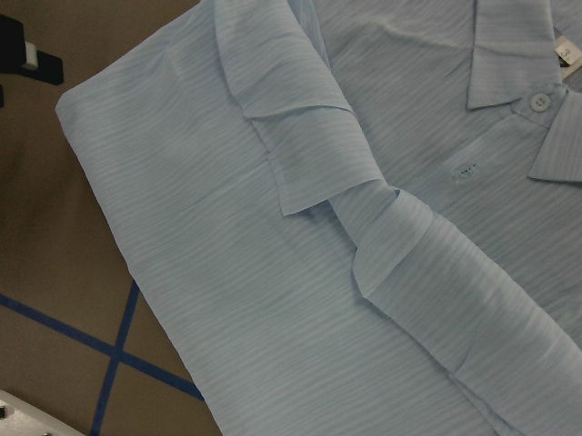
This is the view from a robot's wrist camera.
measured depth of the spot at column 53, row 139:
16.4 inches.
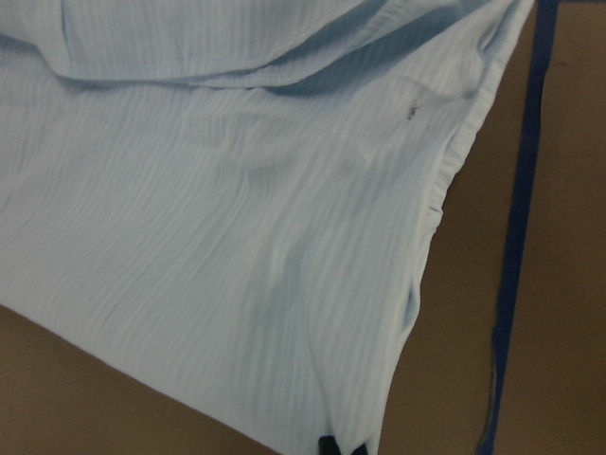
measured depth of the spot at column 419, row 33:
9.0 inches.
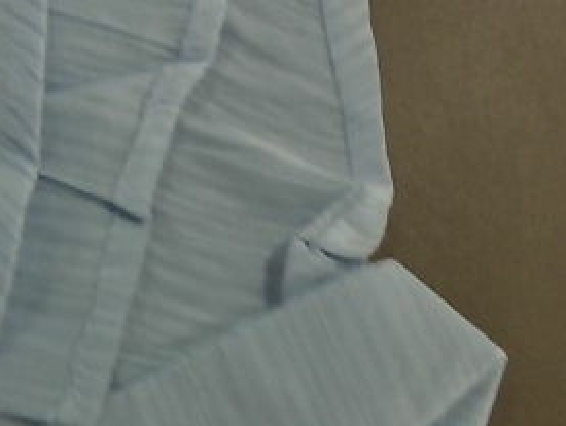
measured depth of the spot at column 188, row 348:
9.0 inches.
